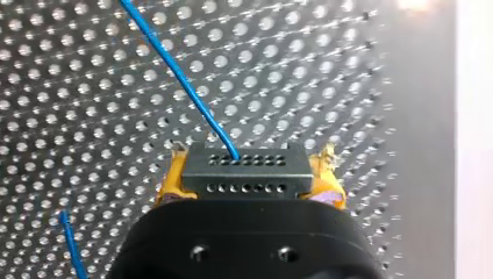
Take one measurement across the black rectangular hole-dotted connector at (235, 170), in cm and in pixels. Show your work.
True size ≈ 4.2 cm
Endpoints: (184, 170), (311, 170)
Size in the image = 311 - 184 = 127 px
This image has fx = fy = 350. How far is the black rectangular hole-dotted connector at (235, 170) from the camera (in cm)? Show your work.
Depth = focal length * true size / size in the image = 350 * 4.2 / 127 = 11.6 cm
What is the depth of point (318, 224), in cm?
8.1
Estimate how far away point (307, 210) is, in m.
0.09
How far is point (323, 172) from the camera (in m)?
0.13
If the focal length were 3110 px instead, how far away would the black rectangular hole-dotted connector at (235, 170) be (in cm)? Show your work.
Depth = focal length * true size / size in the image = 3110 * 4.2 / 127 = 102.9 cm
